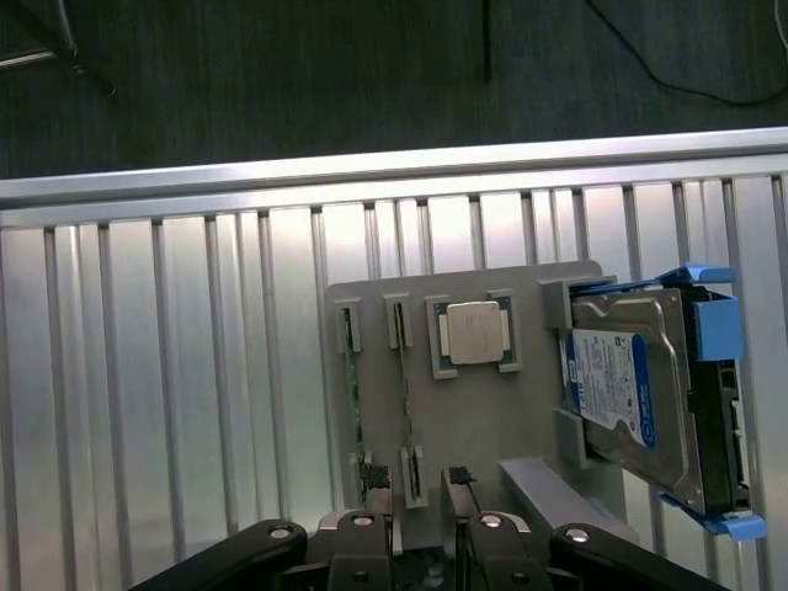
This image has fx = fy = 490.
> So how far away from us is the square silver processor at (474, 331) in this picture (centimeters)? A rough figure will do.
34cm
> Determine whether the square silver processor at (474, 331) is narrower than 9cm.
Yes
